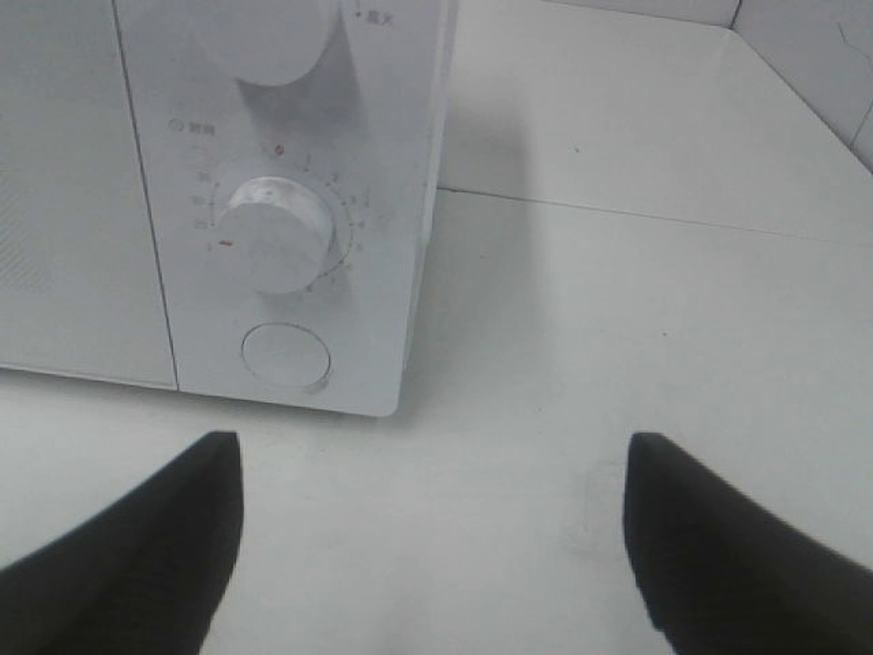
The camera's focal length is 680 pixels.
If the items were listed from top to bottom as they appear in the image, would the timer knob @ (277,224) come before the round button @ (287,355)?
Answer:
Yes
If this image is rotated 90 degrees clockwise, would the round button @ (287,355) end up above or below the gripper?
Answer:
Above
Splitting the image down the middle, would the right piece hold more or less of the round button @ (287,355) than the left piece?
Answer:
Less
